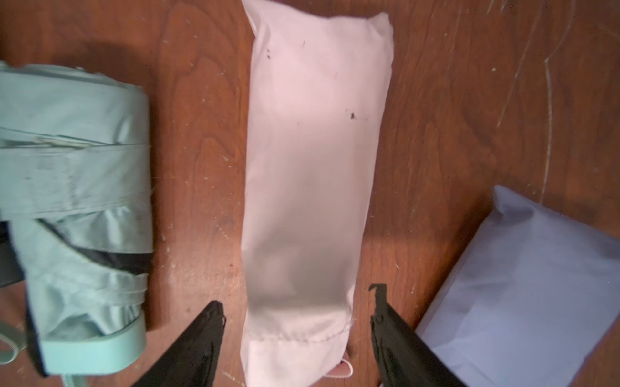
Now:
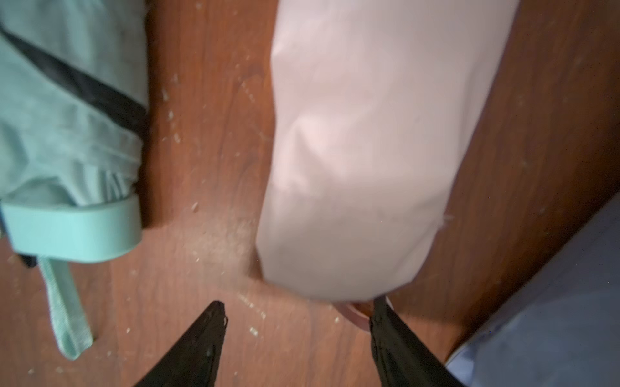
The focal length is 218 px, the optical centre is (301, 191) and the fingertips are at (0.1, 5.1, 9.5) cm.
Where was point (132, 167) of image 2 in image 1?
[141, 295]
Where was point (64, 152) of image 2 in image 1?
[99, 302]
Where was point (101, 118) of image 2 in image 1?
[125, 274]
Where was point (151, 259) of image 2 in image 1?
[151, 355]
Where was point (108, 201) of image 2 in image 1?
[126, 325]
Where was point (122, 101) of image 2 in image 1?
[138, 259]
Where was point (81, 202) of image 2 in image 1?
[107, 331]
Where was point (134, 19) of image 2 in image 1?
[145, 203]
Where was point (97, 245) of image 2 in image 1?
[117, 360]
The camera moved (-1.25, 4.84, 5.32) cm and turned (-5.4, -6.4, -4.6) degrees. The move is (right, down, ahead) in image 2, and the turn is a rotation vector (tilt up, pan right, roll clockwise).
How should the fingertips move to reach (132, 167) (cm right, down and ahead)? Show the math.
Match in image 1: (141, 295)
Lens distortion: small, but non-square pixels can throw off triangulation
Depth ~ 9.3 cm
Right of the camera = (x - centre x) * depth / focal length = (132 - 301) * 9.3 / 218 = -7.2 cm
Down from the camera = (y - centre y) * depth / focal length = (167 - 191) * 9.3 / 218 = -1.0 cm
Offset = (right, down, depth) - fingertips = (-7.2, -1.0, 9.3) - (0.1, 5.1, 9.5) = (-7.3, -6.1, -0.2) cm
Between the fingers? no
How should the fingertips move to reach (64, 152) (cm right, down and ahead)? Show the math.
Match in image 1: (99, 302)
Lens distortion: small, but non-square pixels can throw off triangulation
Depth ~ 7.6 cm
Right of the camera = (x - centre x) * depth / focal length = (64 - 301) * 7.6 / 218 = -8.3 cm
Down from the camera = (y - centre y) * depth / focal length = (152 - 191) * 7.6 / 218 = -1.4 cm
Offset = (right, down, depth) - fingertips = (-8.3, -1.4, 7.6) - (0.1, 5.1, 9.5) = (-8.4, -6.5, -1.9) cm
Between the fingers? no
